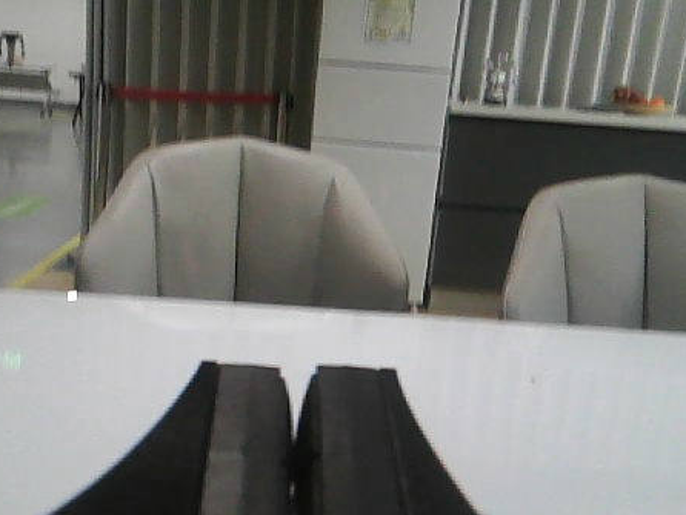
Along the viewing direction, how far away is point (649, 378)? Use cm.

77.6 centimeters

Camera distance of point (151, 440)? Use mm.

90 millimeters

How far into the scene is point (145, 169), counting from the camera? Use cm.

108.9 centimeters

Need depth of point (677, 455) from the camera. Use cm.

62.0 centimeters

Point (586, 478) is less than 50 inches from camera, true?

Yes

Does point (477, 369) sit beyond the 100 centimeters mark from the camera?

No

